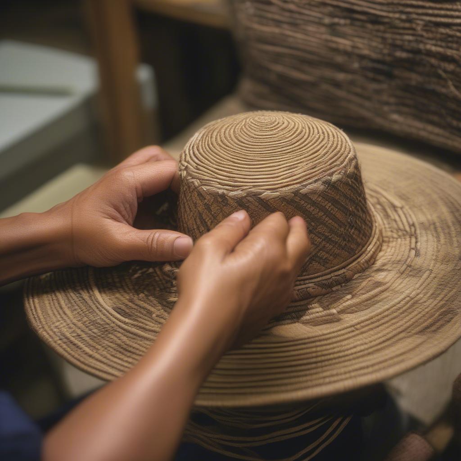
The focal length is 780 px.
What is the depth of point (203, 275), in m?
0.577
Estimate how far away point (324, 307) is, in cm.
67.7
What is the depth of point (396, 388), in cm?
91.6
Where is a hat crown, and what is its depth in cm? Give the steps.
Location: (283, 186)
Edges: (190, 138), (380, 241)
Size in the image = √((380 - 190)² + (241 - 138)²) = 216 px
Physical size ≈ 19.0 cm
Distance from the camera = focal length × physical size / size in the image = 780 × 19.0 / 216 = 68.6 cm
